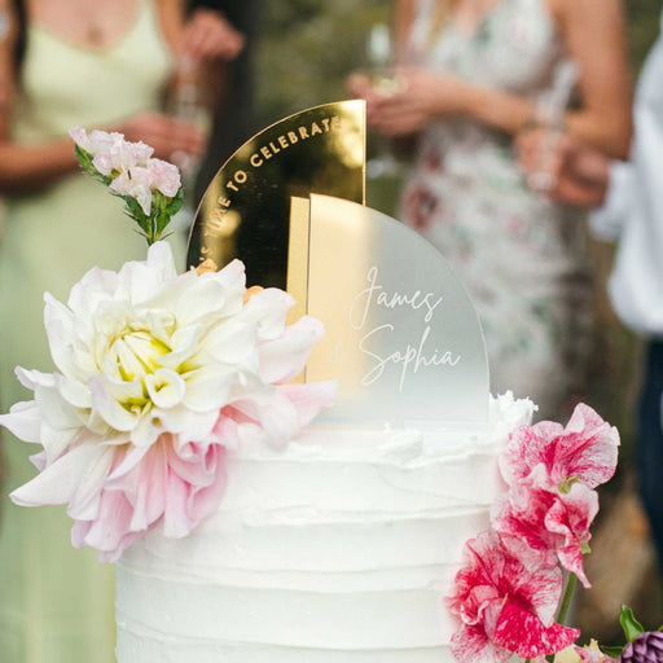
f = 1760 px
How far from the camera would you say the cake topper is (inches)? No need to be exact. 26 in
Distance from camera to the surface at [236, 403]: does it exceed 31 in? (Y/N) N
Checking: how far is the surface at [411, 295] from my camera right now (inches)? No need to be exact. 26 in
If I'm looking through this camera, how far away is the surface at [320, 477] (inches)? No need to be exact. 24 in
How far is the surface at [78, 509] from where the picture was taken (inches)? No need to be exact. 23 in
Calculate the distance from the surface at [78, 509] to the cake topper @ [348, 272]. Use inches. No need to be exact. 5 in
